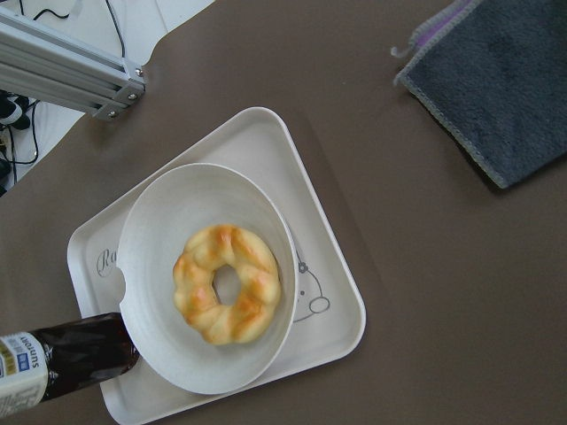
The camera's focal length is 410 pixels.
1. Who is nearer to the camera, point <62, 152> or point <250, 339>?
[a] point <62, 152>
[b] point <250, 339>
b
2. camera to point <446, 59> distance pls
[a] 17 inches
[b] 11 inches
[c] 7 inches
b
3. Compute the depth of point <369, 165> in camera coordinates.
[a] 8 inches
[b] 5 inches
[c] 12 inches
c
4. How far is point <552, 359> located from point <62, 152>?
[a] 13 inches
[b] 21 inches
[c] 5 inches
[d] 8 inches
b
